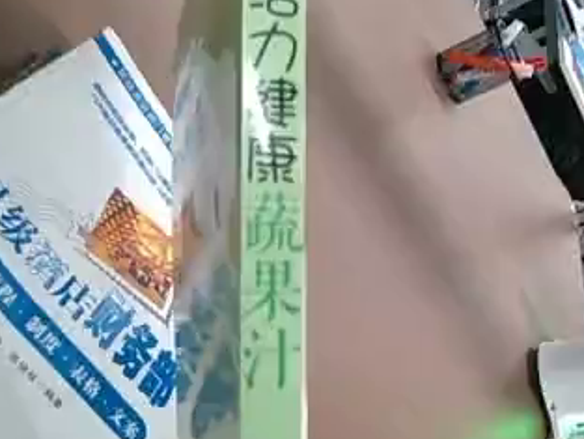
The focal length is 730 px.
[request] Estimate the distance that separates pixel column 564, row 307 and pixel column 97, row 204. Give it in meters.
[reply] 1.05 m
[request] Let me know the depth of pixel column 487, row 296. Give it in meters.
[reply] 0.92 m
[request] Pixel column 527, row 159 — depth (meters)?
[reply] 1.34 m
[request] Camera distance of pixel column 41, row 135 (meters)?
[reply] 0.34 m
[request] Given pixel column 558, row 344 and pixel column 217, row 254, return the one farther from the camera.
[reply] pixel column 558, row 344
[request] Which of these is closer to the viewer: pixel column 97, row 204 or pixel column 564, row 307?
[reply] pixel column 97, row 204
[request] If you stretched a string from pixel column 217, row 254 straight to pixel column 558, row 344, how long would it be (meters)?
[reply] 0.92 m
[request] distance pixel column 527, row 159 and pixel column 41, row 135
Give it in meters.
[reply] 1.15 m
